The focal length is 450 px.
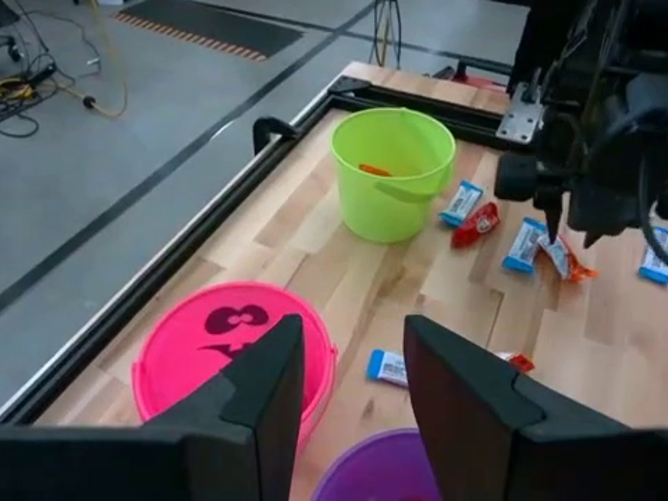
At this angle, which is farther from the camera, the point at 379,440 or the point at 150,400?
the point at 150,400

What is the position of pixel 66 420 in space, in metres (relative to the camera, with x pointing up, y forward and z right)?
(-0.163, 0.414, -0.255)

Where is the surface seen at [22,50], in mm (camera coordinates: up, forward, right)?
(1324, 2880, -2061)

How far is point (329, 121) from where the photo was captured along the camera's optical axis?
0.769 metres

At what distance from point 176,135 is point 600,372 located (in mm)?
2217

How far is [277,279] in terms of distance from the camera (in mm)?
536

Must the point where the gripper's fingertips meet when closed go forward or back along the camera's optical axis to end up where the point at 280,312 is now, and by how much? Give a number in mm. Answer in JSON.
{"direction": "forward", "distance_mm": 285}

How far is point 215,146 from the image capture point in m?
2.193

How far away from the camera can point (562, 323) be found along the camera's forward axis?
1.634ft

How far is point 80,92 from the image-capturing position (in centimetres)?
258.6

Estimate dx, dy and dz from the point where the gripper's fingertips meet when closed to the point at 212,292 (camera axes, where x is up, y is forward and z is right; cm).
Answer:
(-1.6, 27.0, -10.9)

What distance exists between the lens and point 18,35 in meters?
3.040

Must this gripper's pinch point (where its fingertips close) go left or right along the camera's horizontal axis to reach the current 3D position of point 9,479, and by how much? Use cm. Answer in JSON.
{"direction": "left", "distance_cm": 3.2}

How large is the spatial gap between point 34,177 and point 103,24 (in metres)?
1.807

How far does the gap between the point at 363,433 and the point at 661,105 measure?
34.6cm

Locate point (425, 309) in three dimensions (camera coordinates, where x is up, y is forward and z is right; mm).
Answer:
(-66, 508, 101)

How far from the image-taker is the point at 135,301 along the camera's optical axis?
49.4 centimetres

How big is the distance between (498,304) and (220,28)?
10.786 ft

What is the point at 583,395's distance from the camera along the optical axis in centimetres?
44.0

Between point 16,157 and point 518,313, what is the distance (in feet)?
8.135

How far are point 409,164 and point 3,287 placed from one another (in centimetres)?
167.3

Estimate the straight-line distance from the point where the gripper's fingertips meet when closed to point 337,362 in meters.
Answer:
0.364

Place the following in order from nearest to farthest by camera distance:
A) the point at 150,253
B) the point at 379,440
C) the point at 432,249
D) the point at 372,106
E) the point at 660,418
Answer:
the point at 379,440
the point at 660,418
the point at 432,249
the point at 372,106
the point at 150,253

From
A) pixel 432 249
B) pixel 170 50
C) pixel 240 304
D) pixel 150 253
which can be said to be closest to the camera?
pixel 240 304

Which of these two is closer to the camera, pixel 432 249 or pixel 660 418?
pixel 660 418

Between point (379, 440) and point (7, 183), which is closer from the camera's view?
point (379, 440)

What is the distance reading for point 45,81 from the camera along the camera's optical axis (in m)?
2.676
